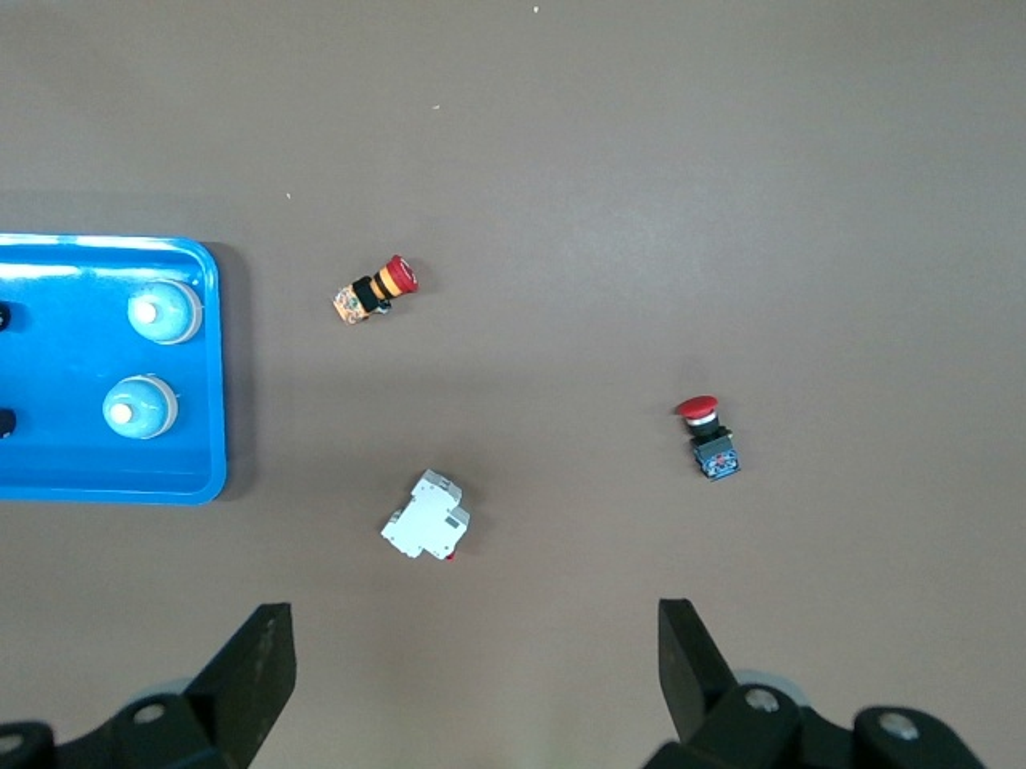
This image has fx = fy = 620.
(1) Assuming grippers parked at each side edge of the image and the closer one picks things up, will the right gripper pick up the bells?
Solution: No
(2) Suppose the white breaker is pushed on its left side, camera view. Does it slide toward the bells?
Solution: No
